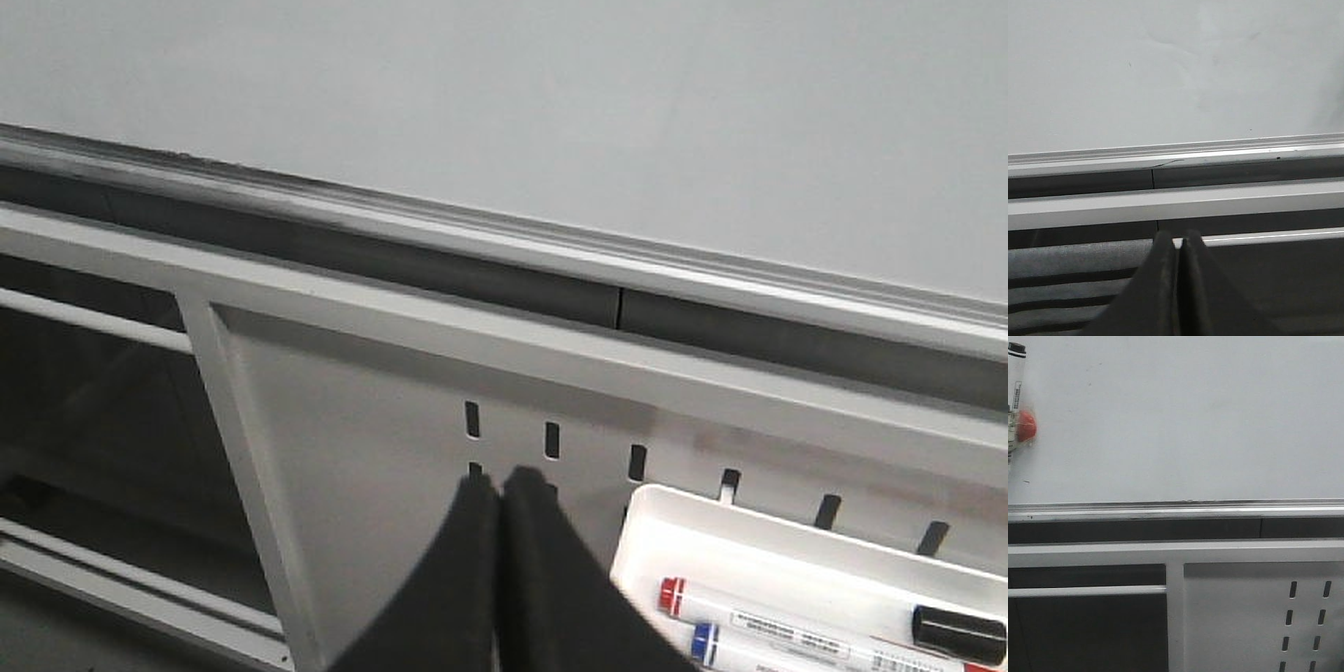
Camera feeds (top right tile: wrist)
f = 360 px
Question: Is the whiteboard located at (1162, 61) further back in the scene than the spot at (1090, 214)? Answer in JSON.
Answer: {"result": false}

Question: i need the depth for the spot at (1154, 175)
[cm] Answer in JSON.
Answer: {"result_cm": 29.1}

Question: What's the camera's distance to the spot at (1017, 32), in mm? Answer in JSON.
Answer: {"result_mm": 217}

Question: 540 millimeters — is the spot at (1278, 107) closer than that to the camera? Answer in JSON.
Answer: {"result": true}

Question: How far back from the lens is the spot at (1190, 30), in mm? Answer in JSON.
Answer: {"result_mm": 220}

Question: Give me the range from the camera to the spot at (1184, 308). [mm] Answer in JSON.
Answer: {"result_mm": 94}

